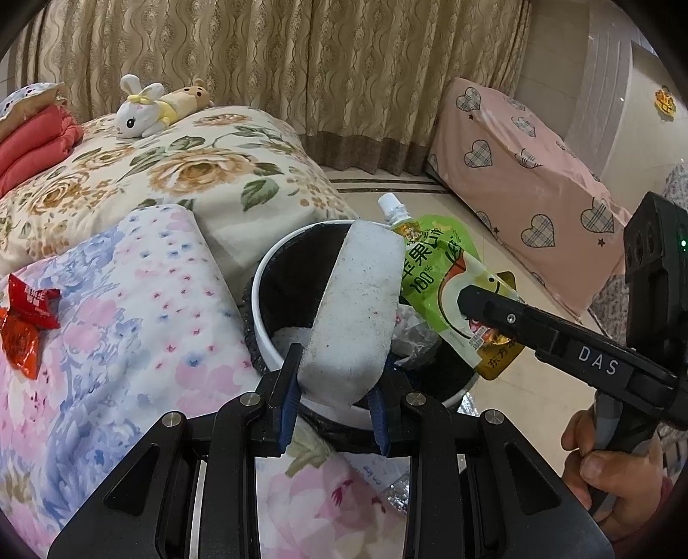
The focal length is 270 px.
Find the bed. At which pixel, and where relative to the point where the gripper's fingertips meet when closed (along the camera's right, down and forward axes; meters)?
(194, 172), offset (-0.219, -0.211, 0.229)

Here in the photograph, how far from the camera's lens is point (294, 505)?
0.391 feet

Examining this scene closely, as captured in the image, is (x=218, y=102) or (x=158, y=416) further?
(x=218, y=102)

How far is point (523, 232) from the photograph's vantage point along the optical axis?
115.9cm

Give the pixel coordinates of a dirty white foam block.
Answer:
(357,310)

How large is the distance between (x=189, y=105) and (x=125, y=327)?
30.00 inches

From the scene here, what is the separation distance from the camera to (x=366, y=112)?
138.8 centimetres

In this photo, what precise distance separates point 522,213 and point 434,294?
1.419 meters

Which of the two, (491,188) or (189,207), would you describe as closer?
(189,207)

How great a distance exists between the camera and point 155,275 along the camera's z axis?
231mm

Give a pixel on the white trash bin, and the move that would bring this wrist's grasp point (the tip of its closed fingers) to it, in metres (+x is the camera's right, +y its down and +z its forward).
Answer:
[258, 310], offset (-0.049, -0.016, 0.046)

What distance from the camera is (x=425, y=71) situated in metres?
1.173

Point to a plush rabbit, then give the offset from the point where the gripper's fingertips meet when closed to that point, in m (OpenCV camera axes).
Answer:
(142, 112), offset (-0.491, -0.478, 0.320)

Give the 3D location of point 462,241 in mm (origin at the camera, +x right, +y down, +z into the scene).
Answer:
(91, -28, 166)

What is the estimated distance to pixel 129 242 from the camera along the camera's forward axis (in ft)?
0.844

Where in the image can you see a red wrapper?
(26,318)

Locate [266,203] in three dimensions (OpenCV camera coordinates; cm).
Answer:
(-9.7, -12.1, 38.3)

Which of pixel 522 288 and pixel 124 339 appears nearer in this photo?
pixel 124 339

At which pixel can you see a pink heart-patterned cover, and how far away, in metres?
(525, 172), 1.032 metres

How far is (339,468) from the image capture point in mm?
143

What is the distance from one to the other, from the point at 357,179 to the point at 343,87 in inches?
23.31

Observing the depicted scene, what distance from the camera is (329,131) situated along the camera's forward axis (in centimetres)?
143.1

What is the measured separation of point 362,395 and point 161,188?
1.367ft
